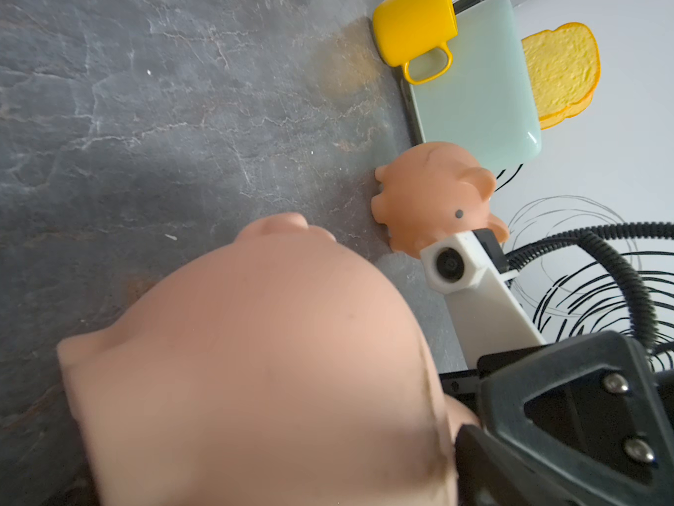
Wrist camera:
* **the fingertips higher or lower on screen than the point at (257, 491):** higher
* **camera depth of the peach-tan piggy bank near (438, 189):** 29.9 centimetres
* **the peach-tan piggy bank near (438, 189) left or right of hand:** right
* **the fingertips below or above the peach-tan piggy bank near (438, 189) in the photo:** below
